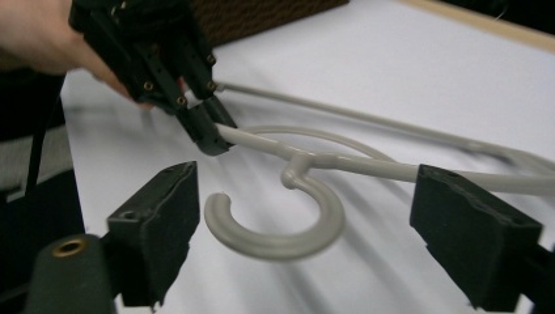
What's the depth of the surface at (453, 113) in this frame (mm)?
Close to 268 mm.
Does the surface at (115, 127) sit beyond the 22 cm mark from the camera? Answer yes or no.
Yes
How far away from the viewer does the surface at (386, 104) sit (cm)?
Approximately 28.6 cm.
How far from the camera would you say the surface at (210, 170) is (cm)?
Depth: 24.9 cm.
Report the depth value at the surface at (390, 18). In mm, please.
Somewhere near 413 mm.
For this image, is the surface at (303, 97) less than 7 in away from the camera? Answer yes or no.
No
